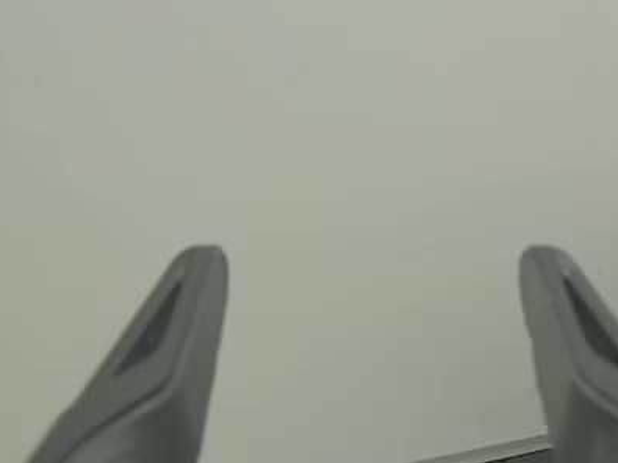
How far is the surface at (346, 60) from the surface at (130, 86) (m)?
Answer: about 0.179 metres
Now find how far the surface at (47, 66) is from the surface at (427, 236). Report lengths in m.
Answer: about 0.362 metres
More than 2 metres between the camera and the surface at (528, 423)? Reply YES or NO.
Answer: NO
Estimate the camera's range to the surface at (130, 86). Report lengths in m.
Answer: about 0.628 metres
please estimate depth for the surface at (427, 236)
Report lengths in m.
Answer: about 0.726 metres
